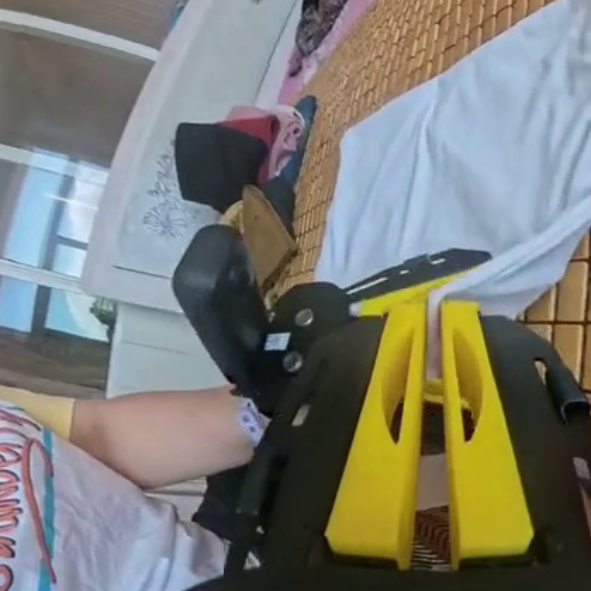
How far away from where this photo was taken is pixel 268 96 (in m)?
1.405

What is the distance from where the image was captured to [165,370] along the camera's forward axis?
1467 mm

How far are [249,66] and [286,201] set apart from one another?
899 mm

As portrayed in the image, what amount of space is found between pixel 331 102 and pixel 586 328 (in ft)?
2.450

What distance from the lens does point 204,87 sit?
137.2 cm

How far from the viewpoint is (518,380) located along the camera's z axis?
7.5cm

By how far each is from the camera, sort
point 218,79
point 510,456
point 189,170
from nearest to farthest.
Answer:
point 510,456
point 189,170
point 218,79

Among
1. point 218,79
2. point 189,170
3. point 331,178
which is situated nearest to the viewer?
point 331,178

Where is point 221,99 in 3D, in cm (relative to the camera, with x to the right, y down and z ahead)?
(-30.6, -70.3, 138.1)

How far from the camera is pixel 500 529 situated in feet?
0.168

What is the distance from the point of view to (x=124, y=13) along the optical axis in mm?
1493

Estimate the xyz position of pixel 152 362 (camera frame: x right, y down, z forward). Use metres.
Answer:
(-0.538, 0.237, 1.456)

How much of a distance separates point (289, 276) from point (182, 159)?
18.47 inches

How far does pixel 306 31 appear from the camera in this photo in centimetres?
121.9

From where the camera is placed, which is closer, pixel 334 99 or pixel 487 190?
pixel 487 190

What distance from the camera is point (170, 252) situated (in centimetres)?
135.0

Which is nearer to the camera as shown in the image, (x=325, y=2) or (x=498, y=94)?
(x=498, y=94)

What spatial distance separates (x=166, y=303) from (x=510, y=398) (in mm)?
1371

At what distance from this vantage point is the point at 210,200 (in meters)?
0.968

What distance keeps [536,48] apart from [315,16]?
1196mm

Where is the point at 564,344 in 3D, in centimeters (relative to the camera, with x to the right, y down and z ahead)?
(15.2, 2.9, 18.7)

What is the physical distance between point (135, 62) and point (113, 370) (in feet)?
3.783

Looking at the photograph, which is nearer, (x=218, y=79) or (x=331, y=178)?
(x=331, y=178)
